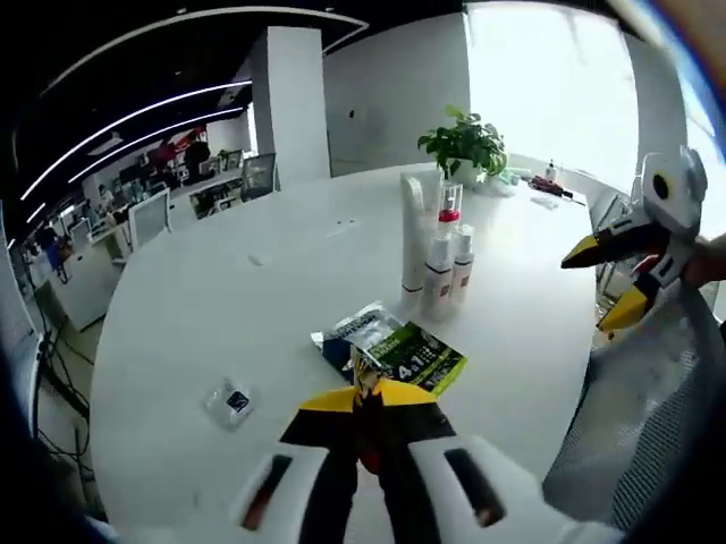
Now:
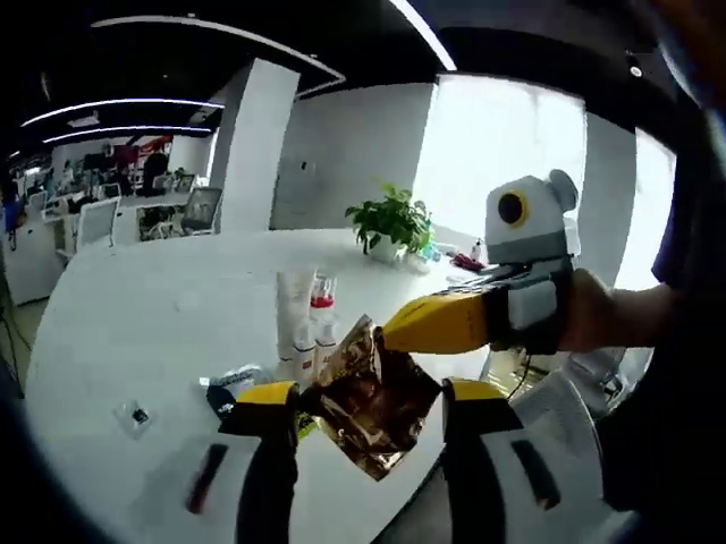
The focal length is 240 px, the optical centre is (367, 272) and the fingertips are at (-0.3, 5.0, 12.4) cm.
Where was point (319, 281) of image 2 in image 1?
[444, 190]
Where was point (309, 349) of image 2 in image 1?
[447, 270]
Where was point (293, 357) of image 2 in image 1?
[425, 285]
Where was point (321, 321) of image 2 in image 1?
[457, 233]
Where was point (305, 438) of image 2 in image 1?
[456, 379]
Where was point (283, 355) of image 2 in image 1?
[410, 285]
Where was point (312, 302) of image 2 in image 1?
[440, 215]
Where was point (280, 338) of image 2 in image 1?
[407, 264]
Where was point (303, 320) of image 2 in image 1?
[434, 237]
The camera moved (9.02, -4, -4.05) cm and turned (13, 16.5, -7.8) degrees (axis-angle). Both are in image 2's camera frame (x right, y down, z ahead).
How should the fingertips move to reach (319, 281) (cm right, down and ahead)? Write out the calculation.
Match in image 1: (444, 190)
Lens distortion: too large to triangulate
Depth ≈ 35.3 cm
Right of the camera ≈ -7.2 cm
Down from the camera ≈ 1.4 cm
Offset = (right, down, depth) − fingertips = (-7.2, 1.4, 35.3) − (-0.3, 5.0, 12.4) = (-6.9, -3.6, 22.9) cm
Would closing now pinch that exact spot? no
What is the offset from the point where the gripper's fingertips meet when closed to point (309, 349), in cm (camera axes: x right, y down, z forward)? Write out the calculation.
Match in image 1: (447, 270)
Lens distortion: too large to triangulate
Depth ≈ 31.4 cm
Right of the camera ≈ -8.1 cm
Down from the camera ≈ 10.7 cm
Offset = (right, down, depth) − fingertips = (-8.1, 10.7, 31.4) − (-0.3, 5.0, 12.4) = (-7.8, 5.7, 19.0) cm
Would closing now pinch that exact spot? no
